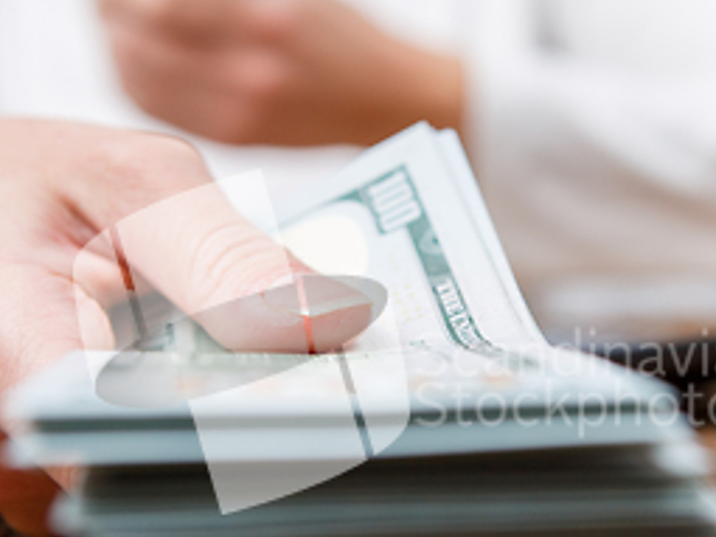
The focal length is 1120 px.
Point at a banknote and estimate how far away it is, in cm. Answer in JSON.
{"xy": [374, 431], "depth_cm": 10.9}
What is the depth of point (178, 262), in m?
0.124
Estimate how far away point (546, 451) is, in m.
0.113
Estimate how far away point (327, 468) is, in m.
0.111
